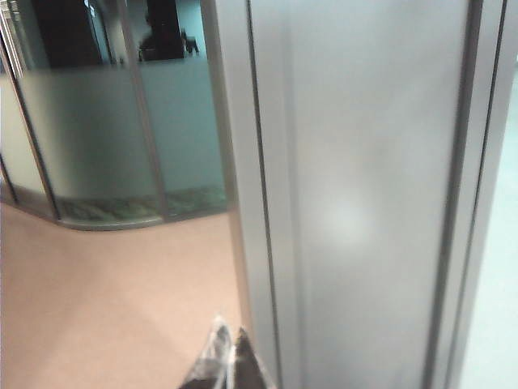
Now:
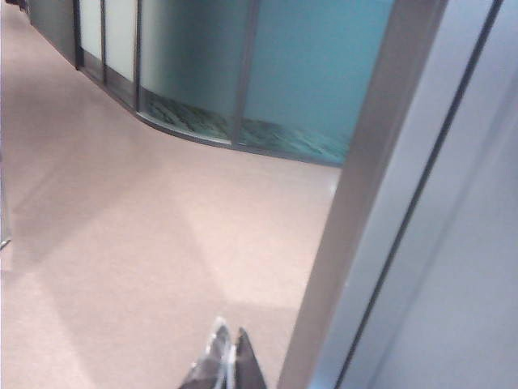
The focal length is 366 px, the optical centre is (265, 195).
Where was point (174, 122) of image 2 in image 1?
[100, 217]
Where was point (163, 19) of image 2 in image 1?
[59, 131]
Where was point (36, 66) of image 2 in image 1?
out of view
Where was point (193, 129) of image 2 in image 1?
[122, 216]
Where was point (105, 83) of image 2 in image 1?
[17, 201]
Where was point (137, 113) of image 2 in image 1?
[60, 220]
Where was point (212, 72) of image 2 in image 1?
[122, 163]
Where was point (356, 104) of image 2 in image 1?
hidden
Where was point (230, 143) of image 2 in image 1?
[161, 218]
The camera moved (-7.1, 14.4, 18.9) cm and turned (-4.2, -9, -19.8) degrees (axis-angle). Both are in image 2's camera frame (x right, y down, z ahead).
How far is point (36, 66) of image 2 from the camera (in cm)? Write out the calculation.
In image 1: out of view, so can't triangulate
Depth ≈ 330.3 cm
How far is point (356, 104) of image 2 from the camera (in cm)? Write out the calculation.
In image 1: hidden, so can't triangulate
Depth ≈ 240.6 cm
